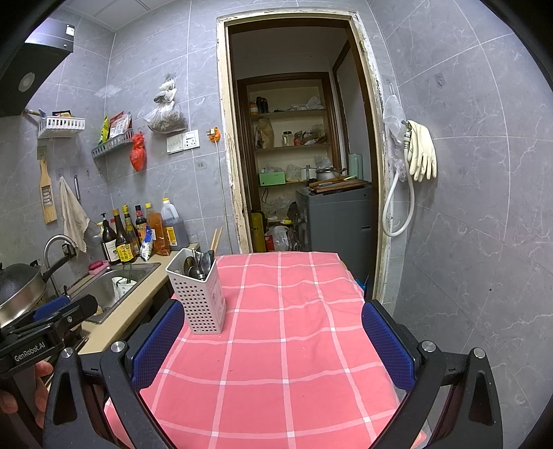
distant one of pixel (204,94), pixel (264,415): Pixel (204,94)
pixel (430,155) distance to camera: 577 millimetres
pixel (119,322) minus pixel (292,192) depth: -1747 millimetres
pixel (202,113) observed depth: 788 millimetres
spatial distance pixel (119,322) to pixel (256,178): 1842 millimetres
